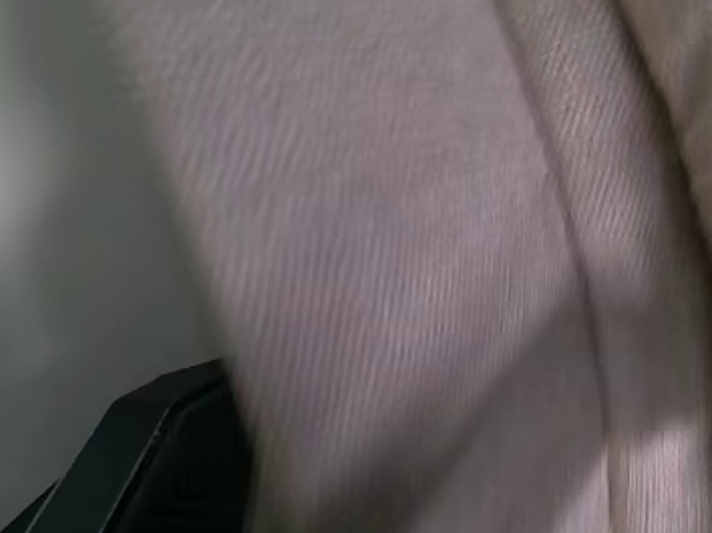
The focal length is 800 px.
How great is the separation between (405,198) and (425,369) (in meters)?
0.019

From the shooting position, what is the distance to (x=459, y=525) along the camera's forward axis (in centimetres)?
9.2

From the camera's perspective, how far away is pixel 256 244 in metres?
0.078

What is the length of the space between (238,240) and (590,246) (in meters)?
0.049

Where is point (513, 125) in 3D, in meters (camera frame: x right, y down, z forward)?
(0.020, -0.017, 0.099)

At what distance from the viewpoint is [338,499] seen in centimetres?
8.0

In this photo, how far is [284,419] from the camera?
0.255 feet

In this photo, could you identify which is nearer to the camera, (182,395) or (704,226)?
(182,395)

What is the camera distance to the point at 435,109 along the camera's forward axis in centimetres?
9.2

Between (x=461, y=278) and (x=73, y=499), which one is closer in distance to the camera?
(x=73, y=499)

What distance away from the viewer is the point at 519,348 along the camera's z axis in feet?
0.324

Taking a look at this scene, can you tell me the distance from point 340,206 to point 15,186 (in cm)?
3.4

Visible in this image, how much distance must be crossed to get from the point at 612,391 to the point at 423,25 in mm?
54

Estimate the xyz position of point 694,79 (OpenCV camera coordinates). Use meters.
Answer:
(0.042, -0.023, 0.096)

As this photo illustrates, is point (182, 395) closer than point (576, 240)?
Yes

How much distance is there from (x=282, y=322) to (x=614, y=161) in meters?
0.050

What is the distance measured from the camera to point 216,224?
0.077 meters

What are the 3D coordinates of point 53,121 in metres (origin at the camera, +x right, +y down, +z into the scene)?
(-0.032, -0.015, 0.089)

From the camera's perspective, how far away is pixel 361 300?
8.3 cm

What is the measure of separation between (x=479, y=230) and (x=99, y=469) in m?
0.050

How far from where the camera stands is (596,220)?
0.338 ft
